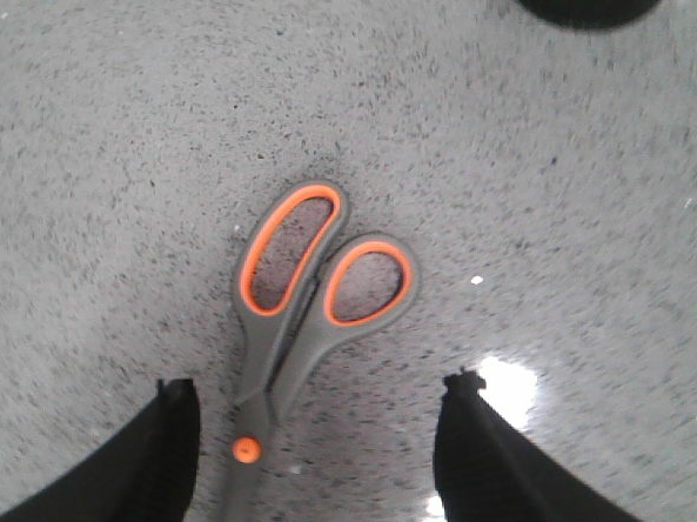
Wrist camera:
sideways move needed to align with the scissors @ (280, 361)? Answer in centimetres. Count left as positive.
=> +1.6
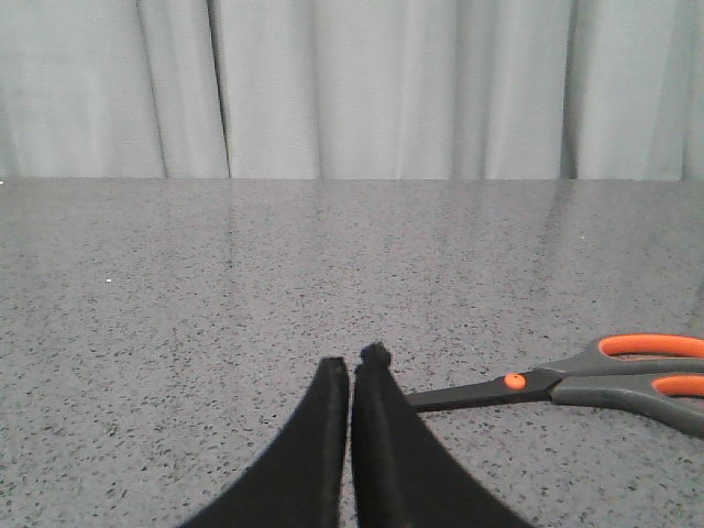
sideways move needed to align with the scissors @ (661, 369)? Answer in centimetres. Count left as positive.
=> -16.3
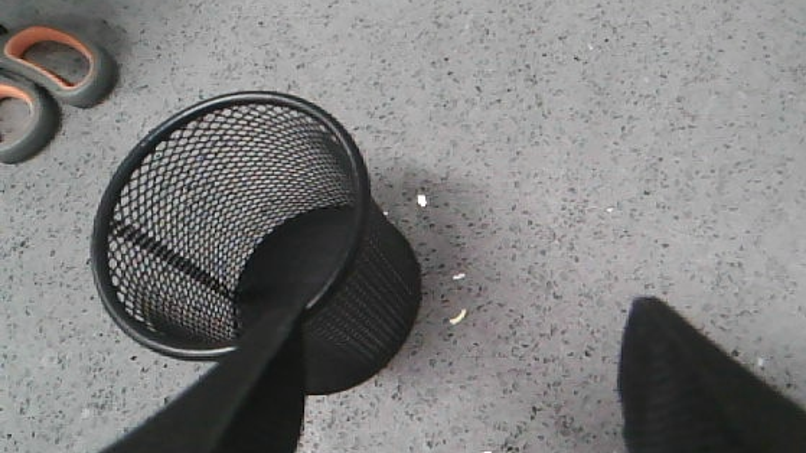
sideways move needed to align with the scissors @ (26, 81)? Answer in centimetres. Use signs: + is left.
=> +23.2
